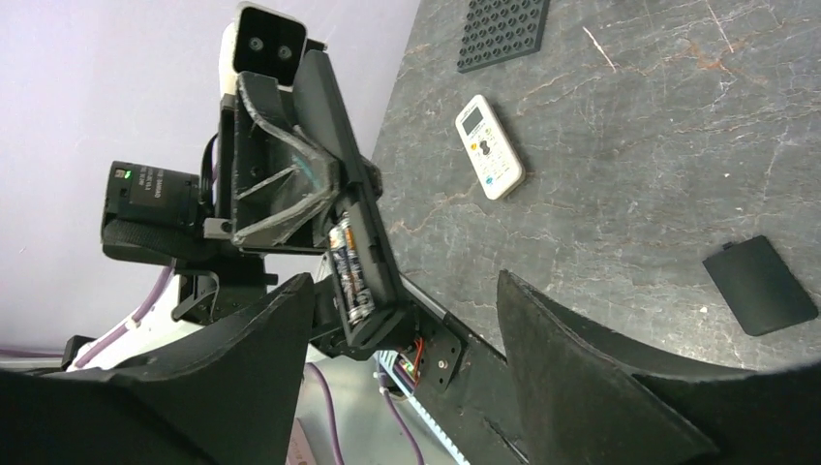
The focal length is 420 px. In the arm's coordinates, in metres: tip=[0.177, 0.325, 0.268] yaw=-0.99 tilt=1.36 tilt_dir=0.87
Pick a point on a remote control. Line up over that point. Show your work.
Remote control: pixel (497, 165)
Going straight down, the gripper lands at: (404, 281)
Gap right in the image ≈ -0.147 m, after correcting for the viewing angle (in raw pixels, the point is right of the landing spot)
Gap up in the image ≈ 0.181 m
Image right, in the arm's axes = (cos(yaw), sin(yaw)) = (cos(-0.99), sin(-0.99)) = (0.549, -0.836)
Image up, in the arm's axes = (-sin(yaw), cos(yaw)) = (0.836, 0.549)
Move = gap right * image right + gap up * image up = -0.147 * (0.549, -0.836) + 0.181 * (0.836, 0.549) = (0.071, 0.222) m
New position = tip + move = (0.177, 0.325) + (0.071, 0.222) = (0.248, 0.547) m
Distance to move = sqrt(0.071^2 + 0.222^2) = 0.233 m
Lined up before the move (within 0.02 m)? 0.233 >= 0.02, so no
